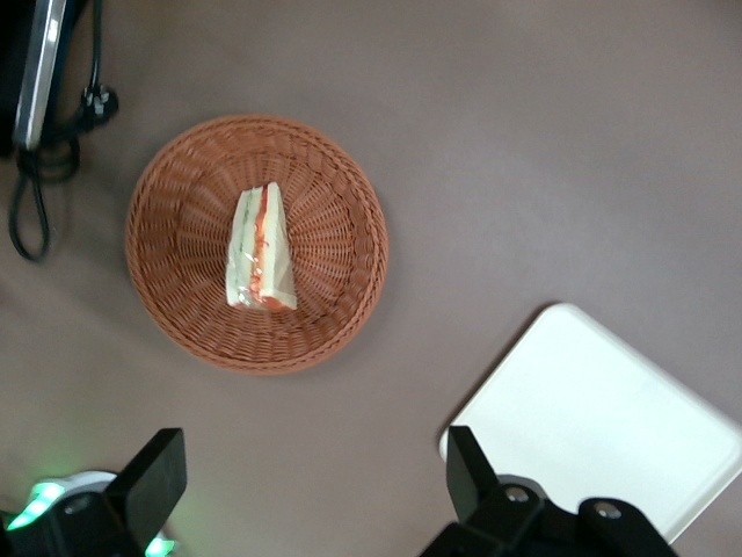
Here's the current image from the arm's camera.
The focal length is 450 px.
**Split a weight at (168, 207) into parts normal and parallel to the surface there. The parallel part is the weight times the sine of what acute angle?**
58°

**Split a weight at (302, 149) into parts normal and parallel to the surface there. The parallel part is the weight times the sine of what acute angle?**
60°

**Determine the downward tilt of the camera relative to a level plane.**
79°

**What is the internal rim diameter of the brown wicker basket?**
0.271 meters

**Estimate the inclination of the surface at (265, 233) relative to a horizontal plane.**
40°

